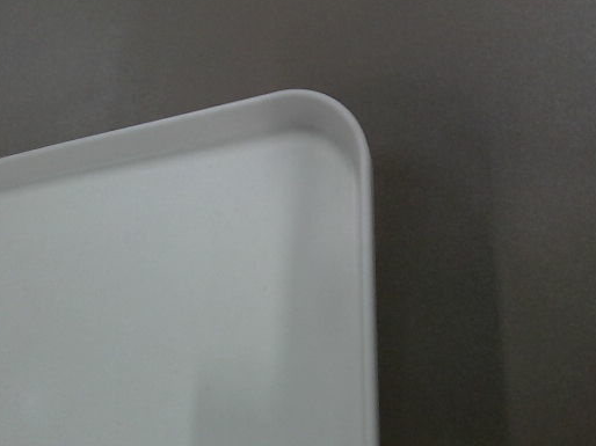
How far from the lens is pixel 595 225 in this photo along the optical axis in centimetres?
16.6

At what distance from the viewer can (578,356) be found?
157 millimetres

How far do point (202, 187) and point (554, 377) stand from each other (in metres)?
0.15

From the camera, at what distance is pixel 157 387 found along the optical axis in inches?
8.11

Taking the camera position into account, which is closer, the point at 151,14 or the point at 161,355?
the point at 161,355

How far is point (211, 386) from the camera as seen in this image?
19.7 centimetres

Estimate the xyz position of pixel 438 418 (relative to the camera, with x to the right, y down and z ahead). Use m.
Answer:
(0.045, 0.062, 0.168)

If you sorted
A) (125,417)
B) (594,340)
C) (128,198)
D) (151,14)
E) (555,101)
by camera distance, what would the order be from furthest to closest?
(151,14), (128,198), (125,417), (555,101), (594,340)

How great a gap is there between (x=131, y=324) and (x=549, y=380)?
0.16m

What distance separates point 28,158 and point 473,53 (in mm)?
201

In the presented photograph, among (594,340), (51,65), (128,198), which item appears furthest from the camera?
(51,65)

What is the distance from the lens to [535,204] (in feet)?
0.58

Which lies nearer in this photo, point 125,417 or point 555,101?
point 555,101

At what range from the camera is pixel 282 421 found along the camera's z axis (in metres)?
0.18

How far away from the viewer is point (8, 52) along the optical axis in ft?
1.08

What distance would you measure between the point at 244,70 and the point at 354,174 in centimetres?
8.4

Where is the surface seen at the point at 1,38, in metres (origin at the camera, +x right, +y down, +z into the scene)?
(-0.181, -0.113, 0.338)

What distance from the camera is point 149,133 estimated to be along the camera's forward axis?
9.06 inches

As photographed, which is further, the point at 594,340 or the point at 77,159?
the point at 77,159

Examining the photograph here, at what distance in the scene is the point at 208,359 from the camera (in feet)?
0.66

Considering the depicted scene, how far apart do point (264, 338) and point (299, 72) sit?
115 millimetres

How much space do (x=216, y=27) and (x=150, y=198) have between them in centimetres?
9.3

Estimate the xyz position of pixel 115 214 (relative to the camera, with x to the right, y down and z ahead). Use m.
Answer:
(-0.080, -0.004, 0.240)
